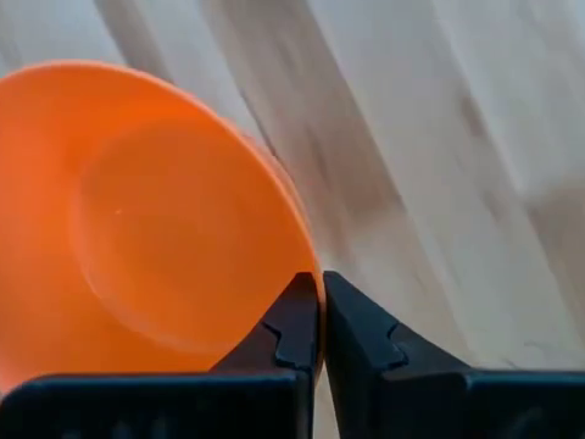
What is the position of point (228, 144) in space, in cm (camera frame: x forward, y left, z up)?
(12.3, 2.0, 2.3)

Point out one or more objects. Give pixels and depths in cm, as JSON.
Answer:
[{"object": "bowl", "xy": [117, 227], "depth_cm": 13.4}]

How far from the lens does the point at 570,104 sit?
0.160 meters

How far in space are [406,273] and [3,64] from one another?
22.3 cm

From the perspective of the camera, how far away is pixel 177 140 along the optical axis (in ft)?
0.406

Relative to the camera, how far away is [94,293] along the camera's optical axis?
5.43 inches

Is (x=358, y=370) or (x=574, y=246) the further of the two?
(x=574, y=246)

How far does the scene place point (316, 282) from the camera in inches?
3.82

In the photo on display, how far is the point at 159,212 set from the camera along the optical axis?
0.429 feet

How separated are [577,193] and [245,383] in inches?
7.05

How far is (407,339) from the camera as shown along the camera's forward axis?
0.226 feet

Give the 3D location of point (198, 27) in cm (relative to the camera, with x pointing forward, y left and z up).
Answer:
(17.8, 4.3, 8.7)

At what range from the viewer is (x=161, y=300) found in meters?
0.136

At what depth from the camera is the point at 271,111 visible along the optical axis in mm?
179

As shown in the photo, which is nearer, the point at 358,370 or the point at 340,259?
the point at 358,370

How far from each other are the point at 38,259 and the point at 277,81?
0.385 feet

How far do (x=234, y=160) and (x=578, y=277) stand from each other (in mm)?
152

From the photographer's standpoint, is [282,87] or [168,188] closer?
[168,188]
